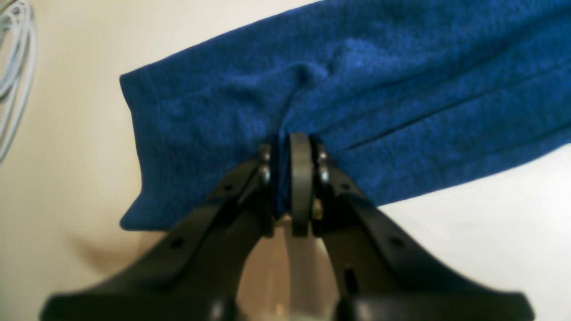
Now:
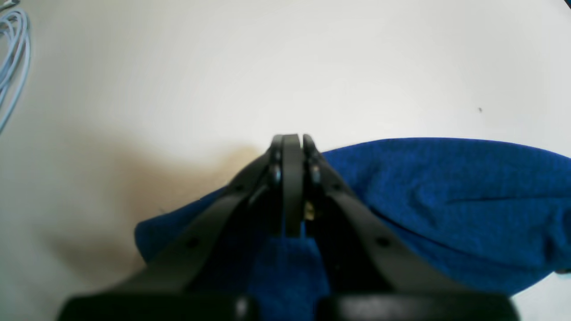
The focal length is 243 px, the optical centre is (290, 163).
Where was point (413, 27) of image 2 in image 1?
out of view
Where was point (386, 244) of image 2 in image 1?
on the gripper
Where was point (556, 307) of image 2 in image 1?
out of view
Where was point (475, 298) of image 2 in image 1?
on the gripper
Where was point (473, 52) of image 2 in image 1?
out of view
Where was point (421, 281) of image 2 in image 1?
on the gripper
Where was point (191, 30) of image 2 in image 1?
out of view
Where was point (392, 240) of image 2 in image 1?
on the gripper
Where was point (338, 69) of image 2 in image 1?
out of view
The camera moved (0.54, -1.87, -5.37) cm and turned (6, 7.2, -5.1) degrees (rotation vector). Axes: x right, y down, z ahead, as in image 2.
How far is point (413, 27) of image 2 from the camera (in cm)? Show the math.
Match in image 1: out of view, so can't triangulate
Depth ≈ 16.2 cm
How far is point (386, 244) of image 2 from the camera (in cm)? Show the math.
Match in image 1: it moves with the camera, so can't triangulate
Depth ≈ 6.2 cm
